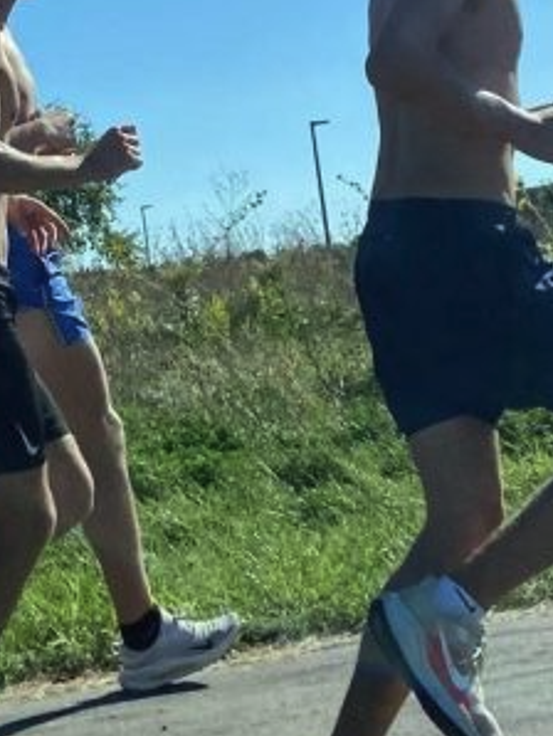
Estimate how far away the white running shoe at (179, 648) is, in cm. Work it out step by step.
Edge pixels: (119, 672), (238, 617)
Physical size parallel to the image plane ≈ 34.2 cm
Size in the image = √((238 - 119)² + (672 - 617)²) = 131 px
Focal length ≈ 1910 px
Depth = focal length · physical size / size in the image = 1910 · 34.2 / 131 = 498.6 cm
